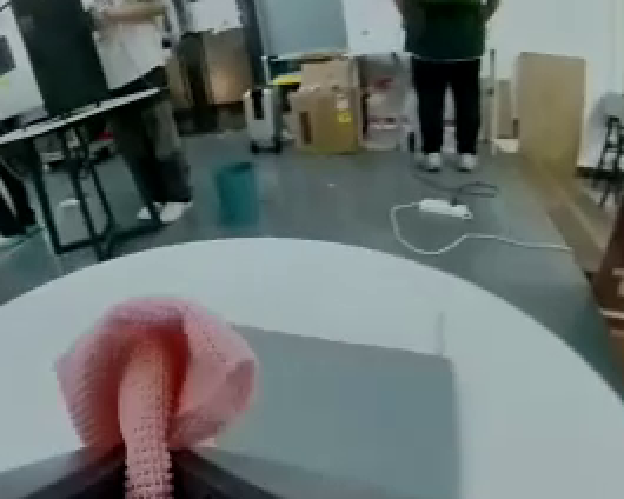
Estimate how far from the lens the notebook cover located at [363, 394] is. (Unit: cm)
18.7
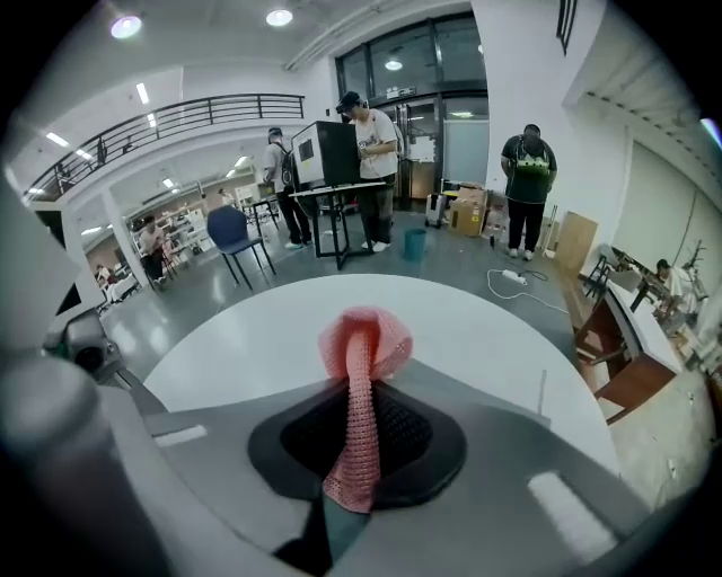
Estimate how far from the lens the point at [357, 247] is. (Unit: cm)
213.7
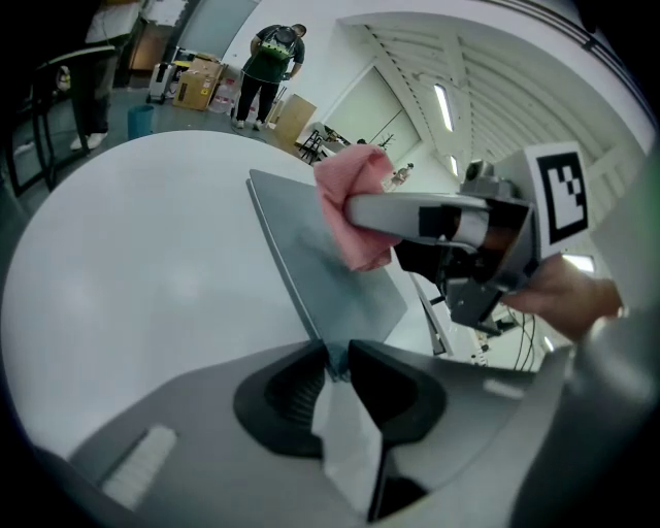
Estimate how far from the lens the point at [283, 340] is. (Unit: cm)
9.8
